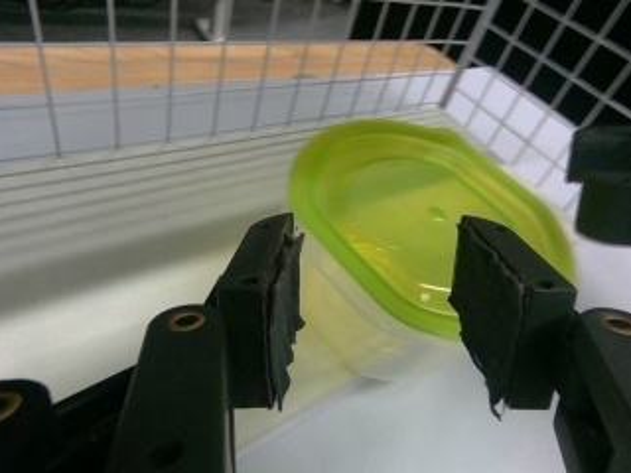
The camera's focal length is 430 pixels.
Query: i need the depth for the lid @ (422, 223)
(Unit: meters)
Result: 0.156 m
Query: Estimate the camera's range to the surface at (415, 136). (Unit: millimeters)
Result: 181 mm
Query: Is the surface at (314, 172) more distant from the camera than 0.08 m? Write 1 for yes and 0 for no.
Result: 1
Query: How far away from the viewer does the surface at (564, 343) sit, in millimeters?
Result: 68 mm
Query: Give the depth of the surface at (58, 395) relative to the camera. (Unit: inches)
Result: 5.4 in
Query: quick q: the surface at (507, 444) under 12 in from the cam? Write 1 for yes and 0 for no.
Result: 1
